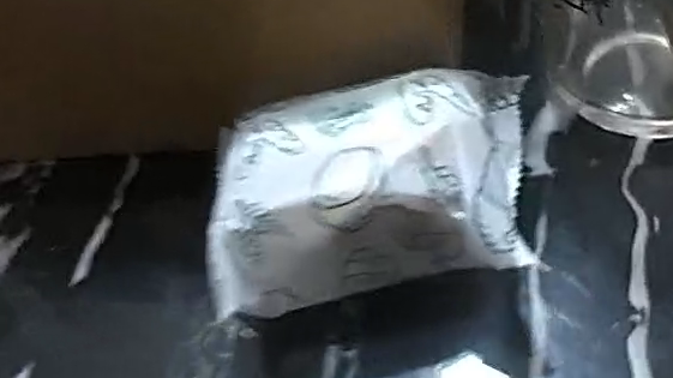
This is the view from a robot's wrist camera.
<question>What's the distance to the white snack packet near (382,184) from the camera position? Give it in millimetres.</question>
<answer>178mm</answer>
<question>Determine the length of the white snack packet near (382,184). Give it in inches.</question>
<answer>3.3in</answer>
